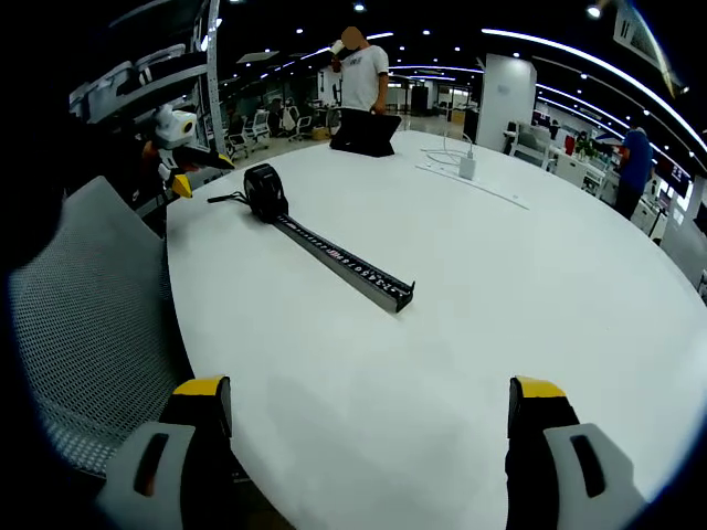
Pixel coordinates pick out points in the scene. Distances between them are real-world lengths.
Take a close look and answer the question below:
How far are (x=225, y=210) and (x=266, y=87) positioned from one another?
574.3 centimetres

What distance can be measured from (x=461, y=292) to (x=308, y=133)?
5424 mm

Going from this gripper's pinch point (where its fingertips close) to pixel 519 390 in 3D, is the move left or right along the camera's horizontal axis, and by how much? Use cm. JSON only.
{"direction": "right", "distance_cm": 6.2}

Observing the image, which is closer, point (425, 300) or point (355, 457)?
point (355, 457)

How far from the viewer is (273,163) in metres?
0.630

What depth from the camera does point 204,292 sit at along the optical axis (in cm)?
23.8

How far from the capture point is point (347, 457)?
0.123m

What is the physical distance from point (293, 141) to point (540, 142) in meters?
4.485

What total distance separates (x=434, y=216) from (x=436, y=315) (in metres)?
0.195

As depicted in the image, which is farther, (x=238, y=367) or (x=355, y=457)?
(x=238, y=367)

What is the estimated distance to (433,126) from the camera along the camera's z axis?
488.1cm

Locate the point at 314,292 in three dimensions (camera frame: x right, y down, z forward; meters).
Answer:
(-0.050, 0.021, 0.238)

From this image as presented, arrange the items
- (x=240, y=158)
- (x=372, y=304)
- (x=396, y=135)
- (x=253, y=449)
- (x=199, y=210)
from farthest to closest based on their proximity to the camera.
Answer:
(x=240, y=158), (x=396, y=135), (x=199, y=210), (x=372, y=304), (x=253, y=449)

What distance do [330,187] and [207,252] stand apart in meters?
0.267

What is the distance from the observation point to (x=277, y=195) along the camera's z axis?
33.0 cm

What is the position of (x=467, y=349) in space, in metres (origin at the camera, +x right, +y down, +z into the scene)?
(0.093, 0.069, 0.185)

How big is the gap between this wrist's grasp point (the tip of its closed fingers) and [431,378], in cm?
7.0

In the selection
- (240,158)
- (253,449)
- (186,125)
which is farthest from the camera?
(240,158)

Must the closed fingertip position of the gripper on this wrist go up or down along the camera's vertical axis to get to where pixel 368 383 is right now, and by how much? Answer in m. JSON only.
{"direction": "down", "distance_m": 0.025}

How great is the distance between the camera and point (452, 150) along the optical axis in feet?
2.453

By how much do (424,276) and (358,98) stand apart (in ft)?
6.082

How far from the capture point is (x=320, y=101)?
175.84 inches

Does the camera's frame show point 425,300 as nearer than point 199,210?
Yes

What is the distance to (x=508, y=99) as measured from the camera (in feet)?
11.662

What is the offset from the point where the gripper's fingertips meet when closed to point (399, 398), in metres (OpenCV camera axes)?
(0.024, 0.034, 0.031)

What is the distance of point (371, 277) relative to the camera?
0.233 m

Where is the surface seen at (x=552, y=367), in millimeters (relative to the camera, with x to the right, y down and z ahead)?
(184, 93, 157)
